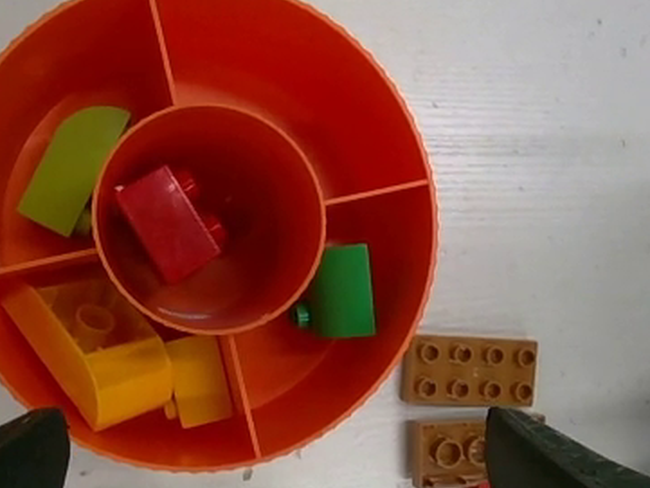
> Seen from the camera, in which direction would pushing the small red lego seen at x=179, y=236 sideways never bring it nearer to the lime-on-green lego seen at x=60, y=191: right or left?
right
> To close up the packing gap between the gripper and the lime-on-green lego seen at x=60, y=191, which direction should the lime-on-green lego seen at x=60, y=191 be pushed, as seen from the camera, left or right?
right
